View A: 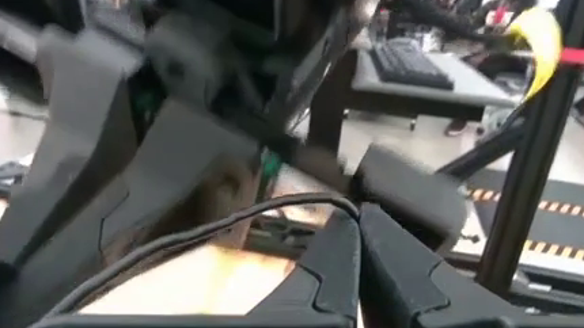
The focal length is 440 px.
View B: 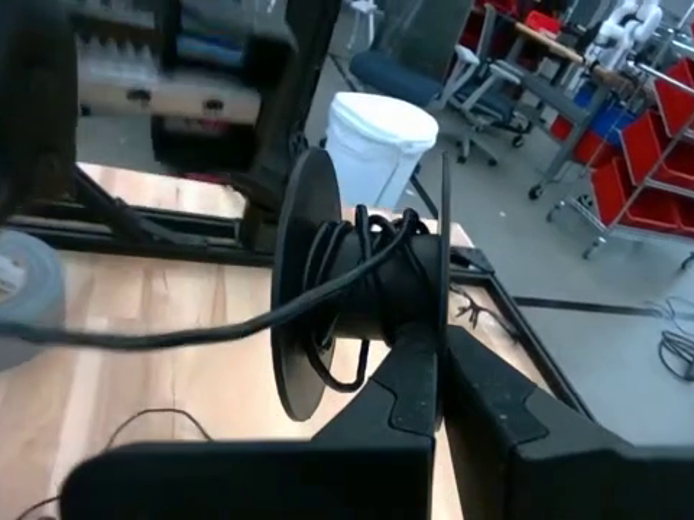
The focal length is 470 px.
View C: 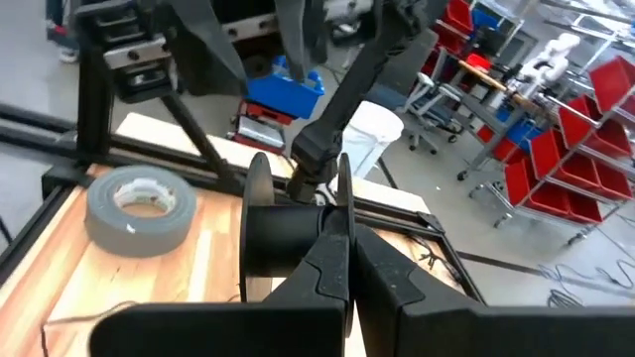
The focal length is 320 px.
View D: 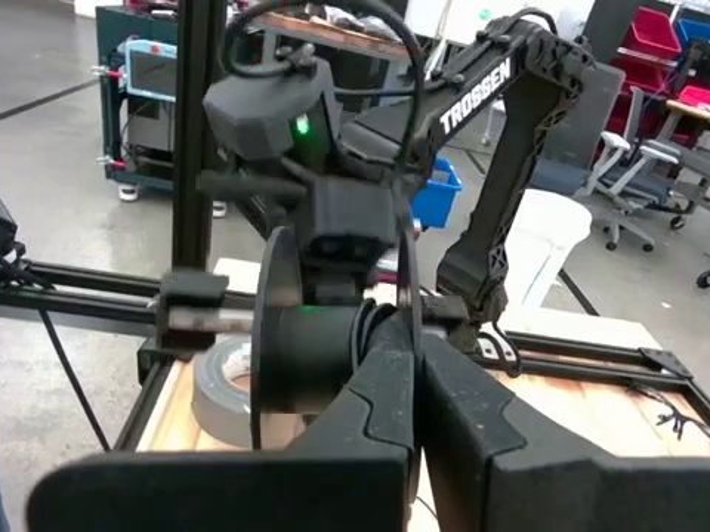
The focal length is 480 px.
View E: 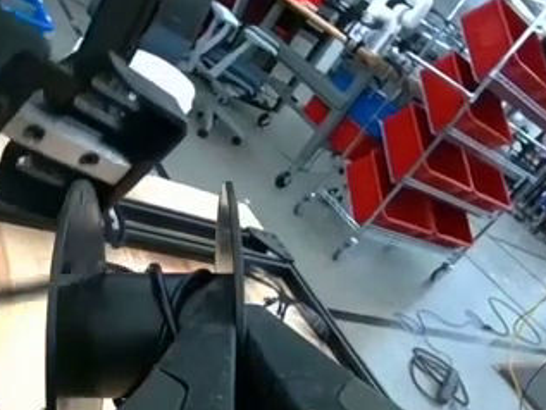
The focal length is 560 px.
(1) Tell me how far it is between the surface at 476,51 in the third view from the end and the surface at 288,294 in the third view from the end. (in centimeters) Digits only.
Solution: 466.0
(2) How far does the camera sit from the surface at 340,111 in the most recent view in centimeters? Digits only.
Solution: 364.6
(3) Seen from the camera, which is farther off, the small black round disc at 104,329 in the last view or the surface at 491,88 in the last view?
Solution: surface at 491,88 in the last view
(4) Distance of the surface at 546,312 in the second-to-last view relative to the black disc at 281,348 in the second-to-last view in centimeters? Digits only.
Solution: 79.0
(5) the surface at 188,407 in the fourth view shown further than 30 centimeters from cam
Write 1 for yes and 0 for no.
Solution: 1
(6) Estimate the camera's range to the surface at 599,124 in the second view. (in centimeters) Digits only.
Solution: 315.5
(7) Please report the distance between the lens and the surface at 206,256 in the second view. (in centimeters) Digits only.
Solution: 58.1
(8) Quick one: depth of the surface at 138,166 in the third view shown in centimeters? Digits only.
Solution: 48.2
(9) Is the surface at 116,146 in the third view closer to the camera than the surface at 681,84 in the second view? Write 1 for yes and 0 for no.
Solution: 1
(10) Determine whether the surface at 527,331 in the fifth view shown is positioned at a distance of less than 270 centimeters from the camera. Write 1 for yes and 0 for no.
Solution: 0
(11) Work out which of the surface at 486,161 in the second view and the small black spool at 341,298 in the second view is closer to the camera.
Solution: small black spool at 341,298 in the second view
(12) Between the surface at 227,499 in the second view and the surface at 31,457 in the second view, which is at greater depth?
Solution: surface at 31,457 in the second view
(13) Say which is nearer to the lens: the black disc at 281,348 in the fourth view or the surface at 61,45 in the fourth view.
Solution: black disc at 281,348 in the fourth view
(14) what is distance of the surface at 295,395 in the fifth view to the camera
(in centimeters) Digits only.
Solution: 7.0
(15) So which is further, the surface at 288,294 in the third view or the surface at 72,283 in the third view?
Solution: surface at 72,283 in the third view
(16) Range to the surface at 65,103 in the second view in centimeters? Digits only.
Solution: 11.9
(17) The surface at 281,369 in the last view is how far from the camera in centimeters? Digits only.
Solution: 7.6
